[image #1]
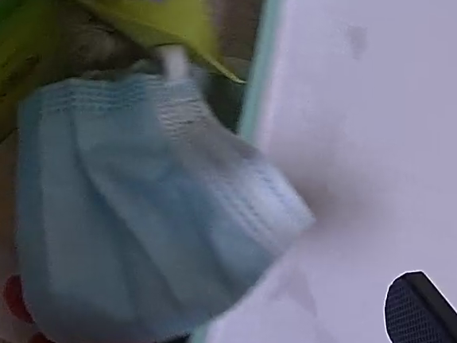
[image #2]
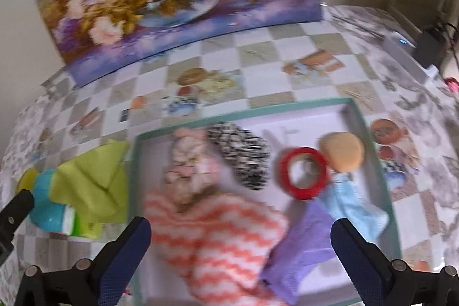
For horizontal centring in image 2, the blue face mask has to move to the left.
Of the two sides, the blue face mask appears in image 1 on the left.
